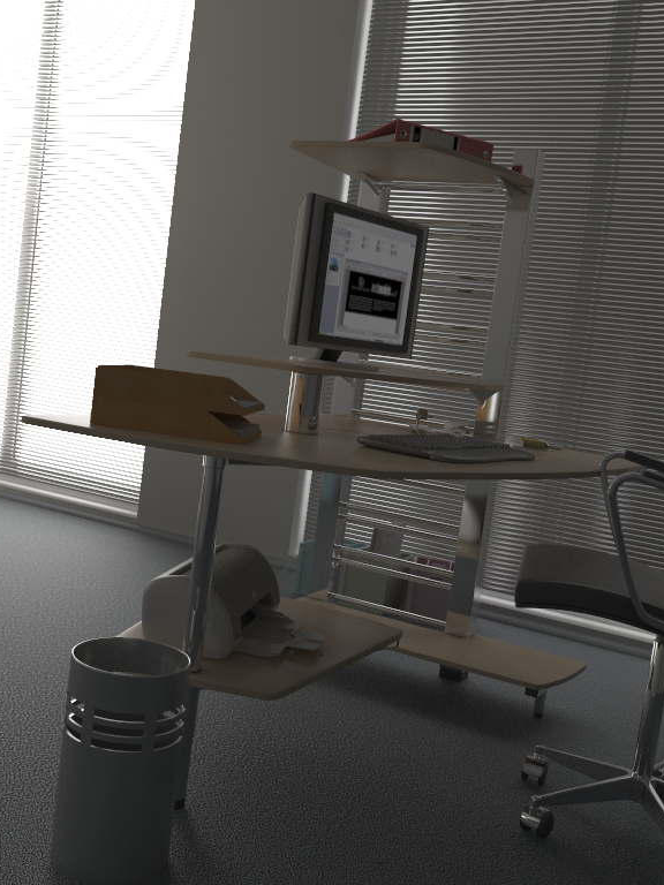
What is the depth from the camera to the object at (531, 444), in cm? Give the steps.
Edges: (504, 440), (551, 445)
Real span across the line of sight ≈ 13.1 cm
Span in the image = √((551 − 504)² + (445 − 440)²) = 47 px
Focal length ≈ 1020 px
Distance = focal length × real span / span in the image = 1020 × 13.1 / 47 = 284.3 cm
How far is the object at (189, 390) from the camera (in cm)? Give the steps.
Edges: (94, 379), (261, 402)
Real span across the line of sight ≈ 34.7 cm
Span in the image = √((261 − 94)² + (402 − 379)²) = 169 px
Distance = focal length × real span / span in the image = 1020 × 34.7 / 169 = 209.4 cm
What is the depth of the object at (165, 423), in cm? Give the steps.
Edges: (91, 410), (260, 433)
Real span across the line of sight ≈ 35.0 cm
Span in the image = √((260 − 91)² + (433 − 410)²) = 171 px
Distance = focal length × real span / span in the image = 1020 × 35.0 / 171 = 208.8 cm
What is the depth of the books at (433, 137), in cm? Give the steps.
Edges: (356, 136), (492, 157)
Real span across the line of sight ≈ 38.2 cm
Span in the image = √((492 − 356)² + (157 − 136)²) = 138 px
Distance = focal length × real span / span in the image = 1020 × 38.2 / 138 = 282.3 cm
